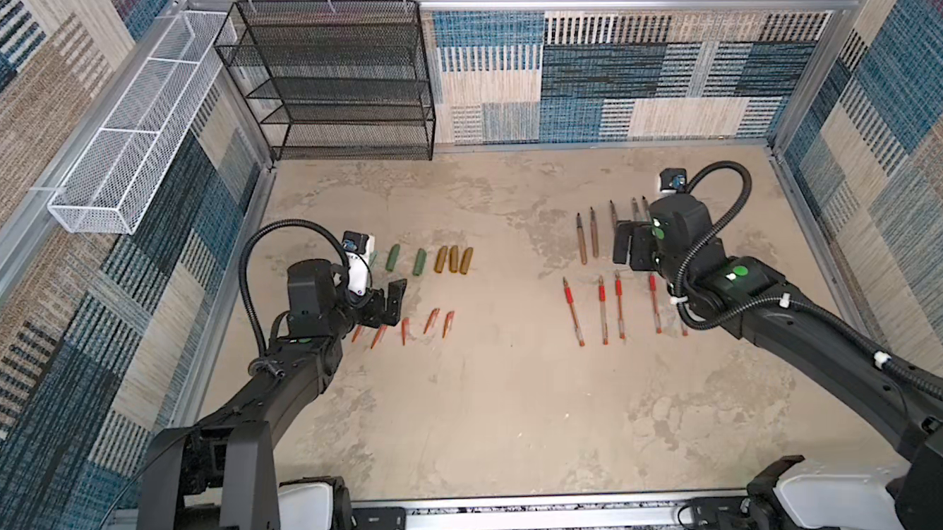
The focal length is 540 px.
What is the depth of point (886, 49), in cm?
91.3
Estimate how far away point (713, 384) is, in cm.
88.6
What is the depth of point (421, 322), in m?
0.96
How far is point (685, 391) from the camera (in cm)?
87.8
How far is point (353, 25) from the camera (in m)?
1.02
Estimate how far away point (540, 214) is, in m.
1.11
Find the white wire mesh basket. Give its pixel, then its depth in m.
(110, 184), 0.719 m
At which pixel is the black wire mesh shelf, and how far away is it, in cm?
(326, 80), 111.3 cm
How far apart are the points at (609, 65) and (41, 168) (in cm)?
93.8
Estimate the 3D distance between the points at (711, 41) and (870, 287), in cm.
54.7
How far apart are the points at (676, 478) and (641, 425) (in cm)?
8.6
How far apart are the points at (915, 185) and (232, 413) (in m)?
1.00
